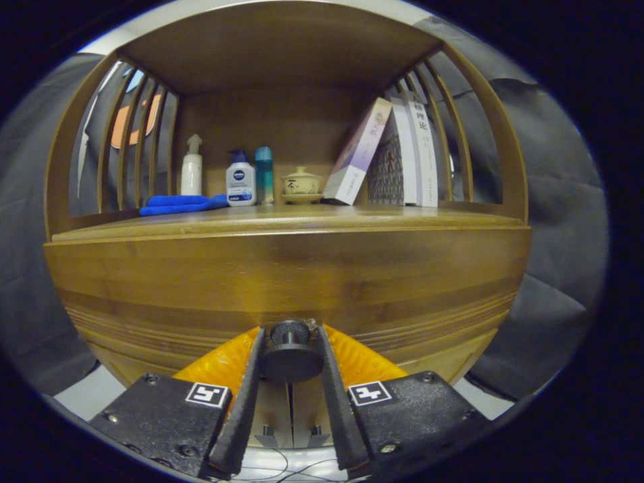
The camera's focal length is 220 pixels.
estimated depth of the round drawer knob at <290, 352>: 0.095 metres
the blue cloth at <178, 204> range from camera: 0.294 metres
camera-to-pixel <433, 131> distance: 0.302 metres
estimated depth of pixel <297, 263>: 0.130 metres
